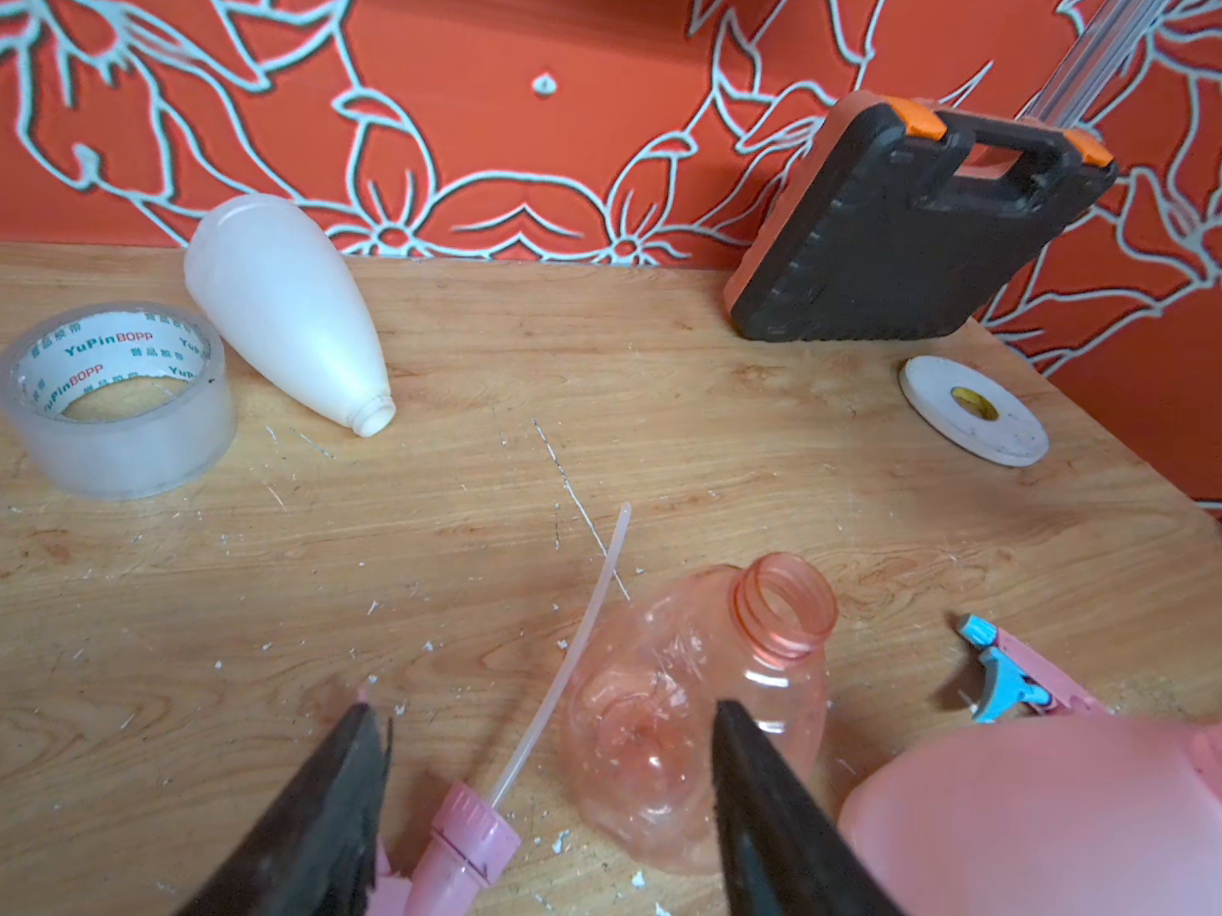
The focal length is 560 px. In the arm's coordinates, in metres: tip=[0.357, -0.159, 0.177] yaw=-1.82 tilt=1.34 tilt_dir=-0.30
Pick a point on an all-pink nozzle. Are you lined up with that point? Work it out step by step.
All-pink nozzle: pixel (459, 847)
Going straight down, the gripper lands at: (464, 910)
Error right in the image ≈ -0.004 m
Error up in the image ≈ 0.015 m
Image right, in the arm's axes = (cos(yaw), sin(yaw)) = (cos(-1.82), sin(-1.82)) = (-0.247, -0.969)
Image up, in the arm's axes = (-sin(yaw), cos(yaw)) = (0.969, -0.247)
Move = error right × image right + error up × image up = -0.004 × (-0.247, -0.969) + 0.015 × (0.969, -0.247) = (0.016, 0.000) m
Goal = tip + move = (0.357, -0.159) + (0.016, 0.000) = (0.373, -0.159) m
Length of the move = √(0.016² + 0.000²) = 0.016 m
Lined up (within 0.02 m)? 0.016 < 0.02, so yes
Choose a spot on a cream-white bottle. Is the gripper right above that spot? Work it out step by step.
Cream-white bottle: pixel (287, 307)
Going straight down, the gripper lands at: (464, 910)
Error right in the image ≈ -0.120 m
Error up in the image ≈ 0.208 m
Image right, in the arm's axes = (cos(yaw), sin(yaw)) = (cos(-1.82), sin(-1.82)) = (-0.247, -0.969)
Image up, in the arm's axes = (-sin(yaw), cos(yaw)) = (0.969, -0.247)
Move = error right × image right + error up × image up = -0.120 × (-0.247, -0.969) + 0.208 × (0.969, -0.247) = (0.231, 0.065) m
Goal = tip + move = (0.357, -0.159) + (0.231, 0.065) = (0.588, -0.094) m
Length of the move = √(0.231² + 0.065²) = 0.240 m
Lined up (within 0.02 m)? 0.240 ≥ 0.02, so no
